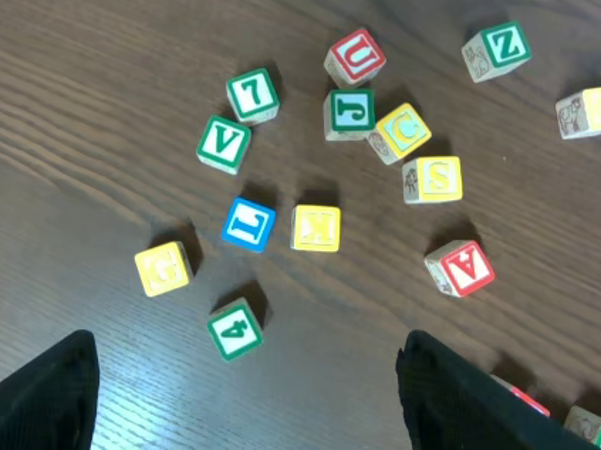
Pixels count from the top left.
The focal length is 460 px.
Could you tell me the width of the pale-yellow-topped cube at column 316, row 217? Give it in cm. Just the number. 3.2
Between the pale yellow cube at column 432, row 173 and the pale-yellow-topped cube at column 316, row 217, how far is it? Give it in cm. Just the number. 8.6
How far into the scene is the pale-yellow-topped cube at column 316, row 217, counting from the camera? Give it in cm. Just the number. 31.2
